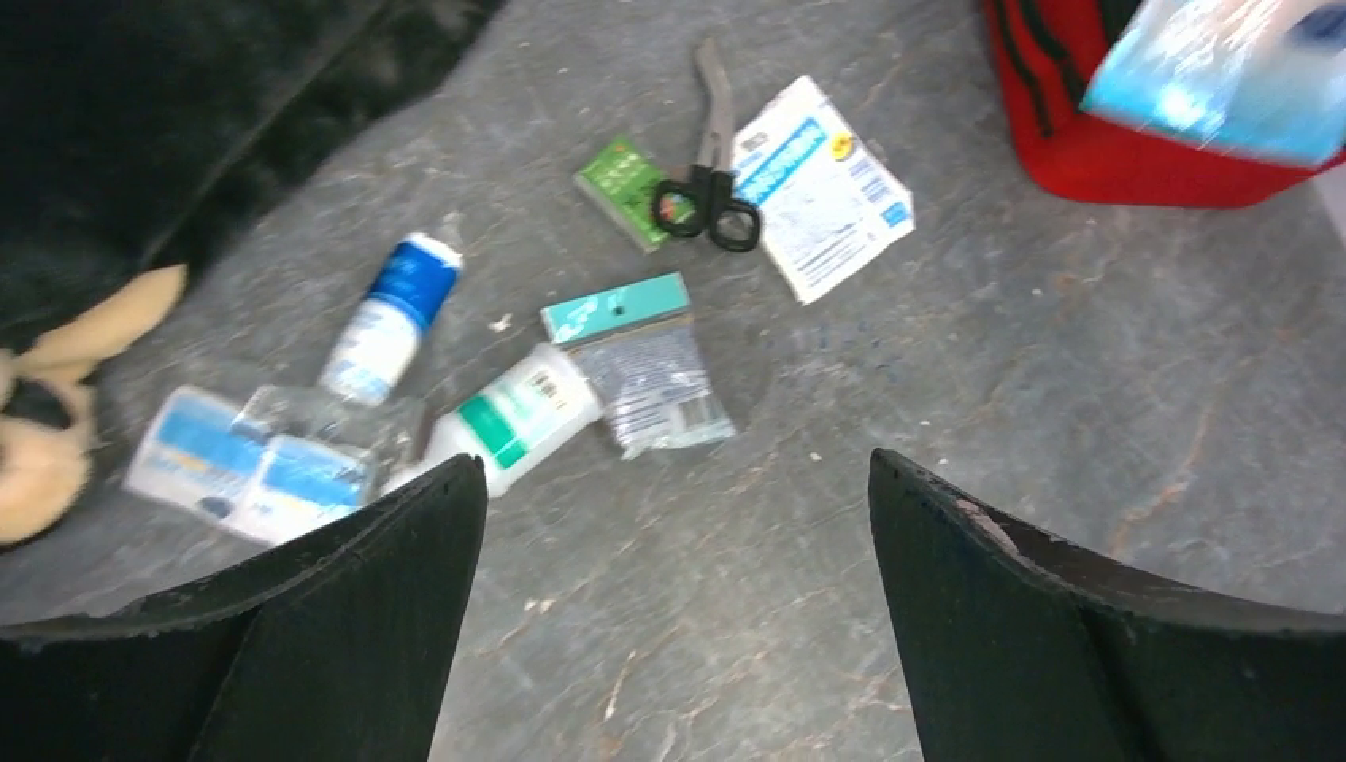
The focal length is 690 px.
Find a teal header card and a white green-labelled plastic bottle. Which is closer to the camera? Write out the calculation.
Teal header card: at (619, 308), depth ~ 36.2 cm
White green-labelled plastic bottle: at (535, 405), depth ~ 30.8 cm
Comparison: 30.8 < 36.2
Closer: white green-labelled plastic bottle
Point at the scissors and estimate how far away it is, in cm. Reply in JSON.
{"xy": [721, 213], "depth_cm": 37.2}
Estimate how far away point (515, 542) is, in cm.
33.7
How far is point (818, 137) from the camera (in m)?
0.400
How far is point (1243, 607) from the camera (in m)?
0.070
